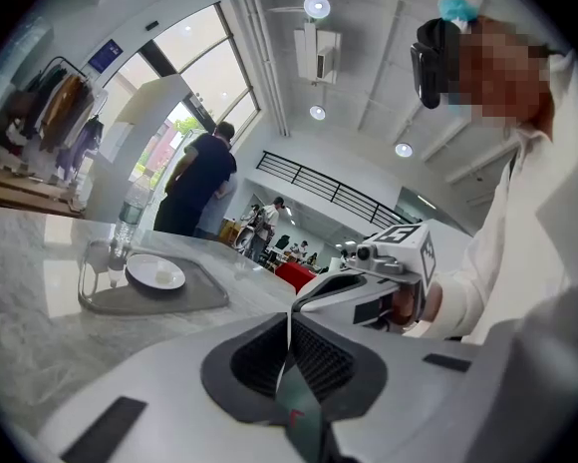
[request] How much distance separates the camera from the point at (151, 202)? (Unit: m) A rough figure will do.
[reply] 3.0
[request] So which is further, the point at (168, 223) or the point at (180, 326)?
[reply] point at (168, 223)
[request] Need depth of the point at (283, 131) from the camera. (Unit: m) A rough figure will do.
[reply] 5.4
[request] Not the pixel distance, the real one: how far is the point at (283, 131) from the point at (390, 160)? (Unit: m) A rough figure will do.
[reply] 4.3
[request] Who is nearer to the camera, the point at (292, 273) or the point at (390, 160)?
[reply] point at (292, 273)
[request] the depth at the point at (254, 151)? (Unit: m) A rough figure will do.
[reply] 4.9
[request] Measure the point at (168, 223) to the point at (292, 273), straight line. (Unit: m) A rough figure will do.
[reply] 1.3
